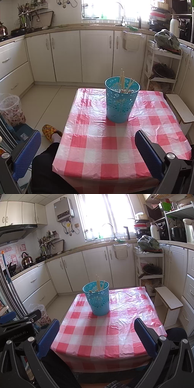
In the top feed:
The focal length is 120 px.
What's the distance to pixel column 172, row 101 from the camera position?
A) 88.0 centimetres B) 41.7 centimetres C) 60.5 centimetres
A) 88.0 centimetres
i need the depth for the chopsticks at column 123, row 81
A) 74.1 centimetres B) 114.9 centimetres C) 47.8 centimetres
C) 47.8 centimetres
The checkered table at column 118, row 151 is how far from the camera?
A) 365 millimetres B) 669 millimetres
A) 365 millimetres
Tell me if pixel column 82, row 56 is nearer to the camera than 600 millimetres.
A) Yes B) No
B) No
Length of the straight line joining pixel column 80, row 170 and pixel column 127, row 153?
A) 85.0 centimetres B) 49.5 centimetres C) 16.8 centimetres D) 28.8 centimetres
C) 16.8 centimetres
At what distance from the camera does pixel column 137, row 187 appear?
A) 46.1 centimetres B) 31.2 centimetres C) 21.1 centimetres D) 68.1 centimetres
B) 31.2 centimetres
